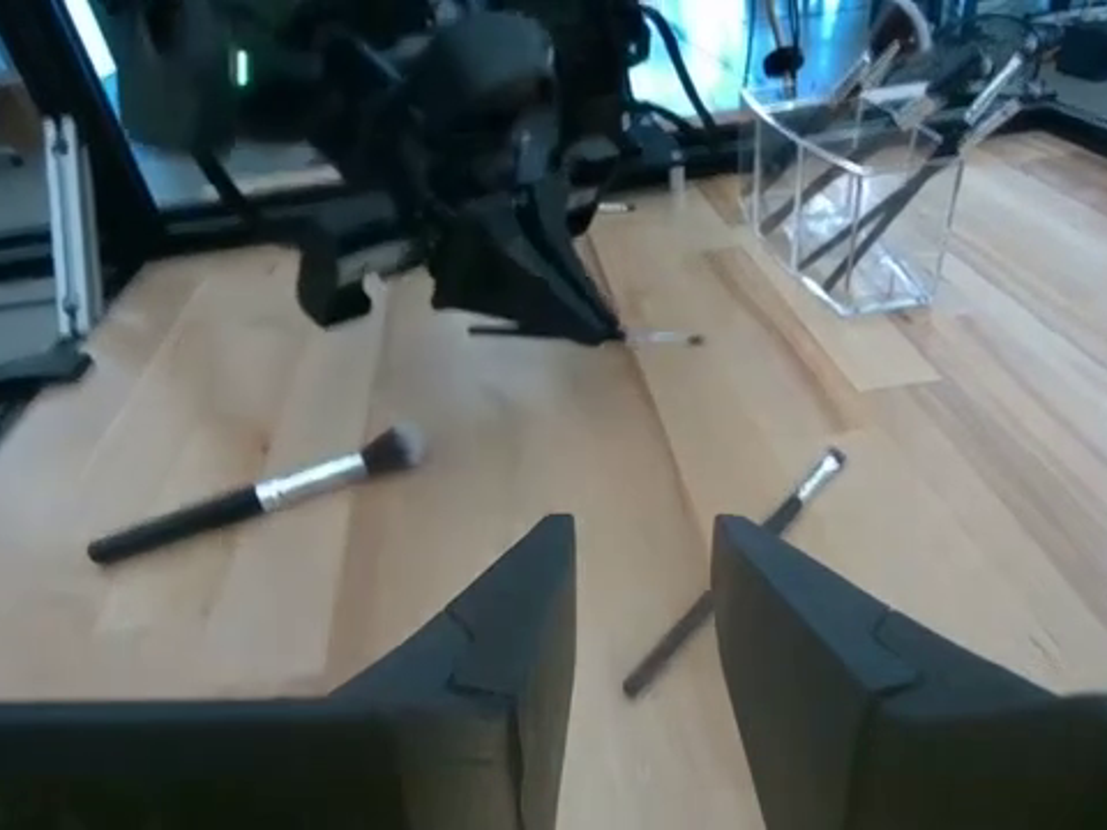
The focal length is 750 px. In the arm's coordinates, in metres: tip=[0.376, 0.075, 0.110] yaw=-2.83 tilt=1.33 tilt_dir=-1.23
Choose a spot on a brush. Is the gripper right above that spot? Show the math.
Brush: pixel (388, 457)
Spot straight below the gripper: below the picture
Error right in the picture ~ -0.108 m
Error up in the picture ~ 0.183 m
Picture right, in the arm's axes = (cos(yaw), sin(yaw)) = (cos(-2.83), sin(-2.83)) = (-0.952, -0.307)
Picture up, in the arm's axes = (-sin(yaw), cos(yaw)) = (0.307, -0.952)
Move = error right * picture right + error up * picture up = -0.108 * (-0.952, -0.307) + 0.183 * (0.307, -0.952) = (0.159, -0.141) m
New position = tip + move = (0.376, 0.075) + (0.159, -0.141) = (0.535, -0.066) m
Distance to move = sqrt(0.159**2 + (-0.141)**2) = 0.213 m
Lined up (within 0.02 m)? 0.213 >= 0.02, so no
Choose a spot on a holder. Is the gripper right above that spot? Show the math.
Holder: pixel (849, 169)
Spot straight below the gripper: below the picture
Error right in the picture ~ 0.114 m
Error up in the picture ~ 0.287 m
Picture right, in the arm's axes = (cos(yaw), sin(yaw)) = (cos(-2.83), sin(-2.83)) = (-0.952, -0.307)
Picture up, in the arm's axes = (-sin(yaw), cos(yaw)) = (0.307, -0.952)
Move = error right * picture right + error up * picture up = 0.114 * (-0.952, -0.307) + 0.287 * (0.307, -0.952) = (-0.020, -0.308) m
New position = tip + move = (0.376, 0.075) + (-0.020, -0.308) = (0.356, -0.233) m
Distance to move = sqrt((-0.020)**2 + (-0.308)**2) = 0.309 m
Lined up (within 0.02 m)? 0.309 >= 0.02, so no
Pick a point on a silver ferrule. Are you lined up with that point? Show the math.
Silver ferrule: pixel (326, 476)
Spot straight below the gripper: below the picture
Error right in the picture ~ -0.135 m
Error up in the picture ~ 0.175 m
Picture right, in the arm's axes = (cos(yaw), sin(yaw)) = (cos(-2.83), sin(-2.83)) = (-0.952, -0.307)
Picture up, in the arm's axes = (-sin(yaw), cos(yaw)) = (0.307, -0.952)
Move = error right * picture right + error up * picture up = -0.135 * (-0.952, -0.307) + 0.175 * (0.307, -0.952) = (0.182, -0.125) m
New position = tip + move = (0.376, 0.075) + (0.182, -0.125) = (0.558, -0.050) m
Distance to move = sqrt(0.182**2 + (-0.125)**2) = 0.221 m
Lined up (within 0.02 m)? 0.221 >= 0.02, so no
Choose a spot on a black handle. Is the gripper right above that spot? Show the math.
Black handle: pixel (234, 506)
Spot straight below the gripper: below the picture
Error right in the picture ~ -0.169 m
Error up in the picture ~ 0.157 m
Picture right, in the arm's axes = (cos(yaw), sin(yaw)) = (cos(-2.83), sin(-2.83)) = (-0.952, -0.307)
Picture up, in the arm's axes = (-sin(yaw), cos(yaw)) = (0.307, -0.952)
Move = error right * picture right + error up * picture up = -0.169 * (-0.952, -0.307) + 0.157 * (0.307, -0.952) = (0.209, -0.098) m
New position = tip + move = (0.376, 0.075) + (0.209, -0.098) = (0.585, -0.023) m
Distance to move = sqrt(0.209**2 + (-0.098)**2) = 0.231 m
Lined up (within 0.02 m)? 0.231 >= 0.02, so no
